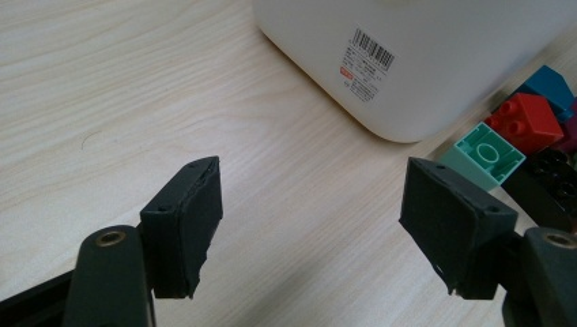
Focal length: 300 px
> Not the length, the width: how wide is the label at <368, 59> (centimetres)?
2.6 cm
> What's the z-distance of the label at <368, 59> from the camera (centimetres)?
14.9 cm
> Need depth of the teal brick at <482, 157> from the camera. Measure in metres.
0.168 m
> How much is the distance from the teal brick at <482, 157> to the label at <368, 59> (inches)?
3.5 in
